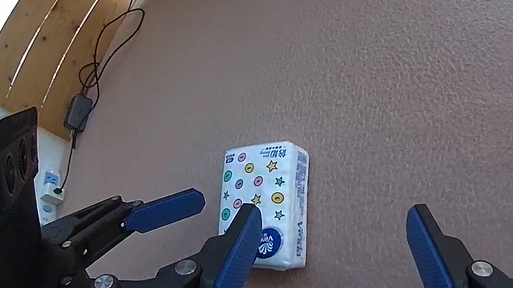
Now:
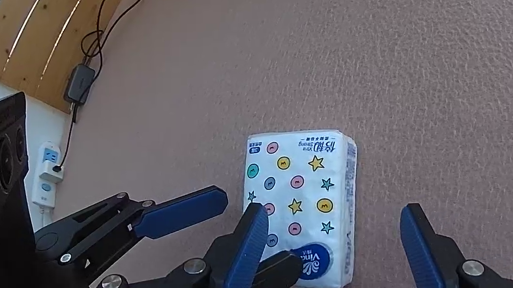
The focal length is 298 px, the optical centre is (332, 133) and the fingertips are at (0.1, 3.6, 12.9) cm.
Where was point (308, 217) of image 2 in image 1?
[265, 207]
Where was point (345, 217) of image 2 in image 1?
[295, 209]
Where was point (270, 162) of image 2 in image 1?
[240, 167]
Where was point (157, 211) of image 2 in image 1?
[145, 208]
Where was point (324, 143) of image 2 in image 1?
[278, 150]
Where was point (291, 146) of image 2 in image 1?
[255, 154]
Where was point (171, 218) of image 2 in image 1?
[156, 215]
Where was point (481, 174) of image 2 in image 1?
[410, 172]
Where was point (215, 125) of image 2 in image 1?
[199, 145]
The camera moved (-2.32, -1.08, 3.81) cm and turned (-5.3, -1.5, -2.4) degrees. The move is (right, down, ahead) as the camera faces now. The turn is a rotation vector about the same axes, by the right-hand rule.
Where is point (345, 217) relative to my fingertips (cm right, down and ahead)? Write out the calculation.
Match in image 1: (295, 209)
Lens distortion: small
With the camera's turn undone = (295, 209) rotated by (5.3, 1.5, 2.4) degrees = (301, 179)
Shift in x = 301 - 345 = -44 px
Pixels from centre = 301 - 332 = -31 px
Depth = (focal length * move right - pixels from centre * move ahead) / shift = (298 * (-2.32) - (-31) * 3.81) / (-44) = (-691.36 - (-118.11)) / (-44) = -573.25 / (-44) = 13.0 cm
Right of the camera = (x - centre x) * depth / focal length = (345 - 332) * 13.0 / 298 = 0.6 cm
Down from the camera = (y - centre y) * depth / focal length = (217 - 133) * 13.0 / 298 = 3.7 cm
From the fingertips = (right, down, depth) - fingertips = (0.6, 3.7, 13.0) - (0.1, 3.6, 12.9) = (0.5, 0.1, 0.1) cm
Between the fingers? yes
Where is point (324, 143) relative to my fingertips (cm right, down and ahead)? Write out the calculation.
Match in image 1: (278, 150)
Lens distortion: small
With the camera's turn undone = (278, 150) rotated by (5.3, 1.5, 2.4) degrees = (286, 120)
Shift in x = 286 - 324 = -38 px
Pixels from centre = 286 - 332 = -46 px
Depth = (focal length * move right - pixels from centre * move ahead) / shift = (298 * (-2.32) - (-46) * 3.81) / (-38) = (-691.36 - (-175.26)) / (-38) = -516.1 / (-38) = 13.6 cm
Right of the camera = (x - centre x) * depth / focal length = (324 - 332) * 13.6 / 298 = -0.4 cm
Down from the camera = (y - centre y) * depth / focal length = (143 - 133) * 13.6 / 298 = 0.5 cm
From the fingertips = (right, down, depth) - fingertips = (-0.4, 0.5, 13.6) - (0.1, 3.6, 12.9) = (-0.5, -3.1, 0.7) cm
Between the fingers? no
